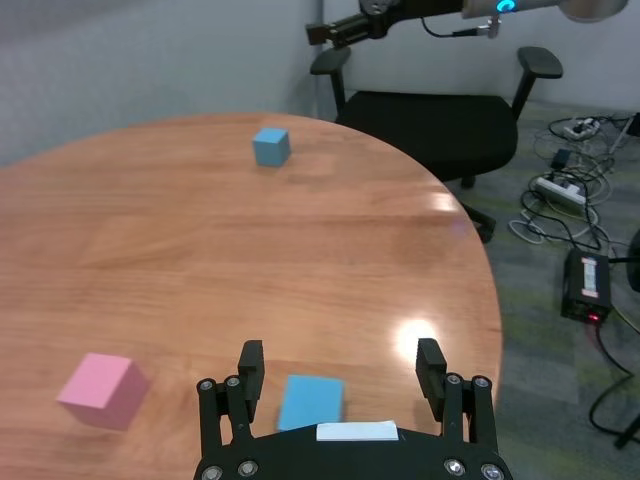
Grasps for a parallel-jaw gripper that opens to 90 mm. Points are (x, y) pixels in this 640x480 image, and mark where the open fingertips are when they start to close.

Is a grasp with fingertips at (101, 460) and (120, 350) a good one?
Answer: Yes

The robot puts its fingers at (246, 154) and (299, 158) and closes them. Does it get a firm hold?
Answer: Yes

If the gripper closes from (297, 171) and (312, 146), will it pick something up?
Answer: No

